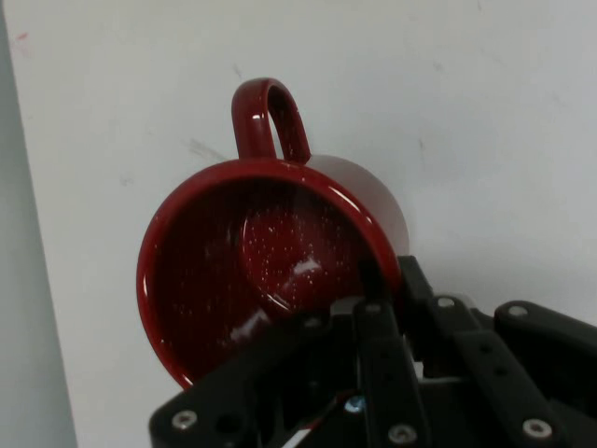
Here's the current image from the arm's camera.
Is pixel x=508, y=32 less than 20 inches out from the lens? -> yep
ok so pixel x=451, y=259 and pixel x=437, y=397, which one is further away from the camera in this shot -> pixel x=451, y=259
Which is nearer to the camera, would you say: pixel x=415, y=143 or pixel x=147, y=283? -> pixel x=147, y=283
Figure out whether pixel x=368, y=88 or pixel x=173, y=352 is nearer the camera. -> pixel x=173, y=352
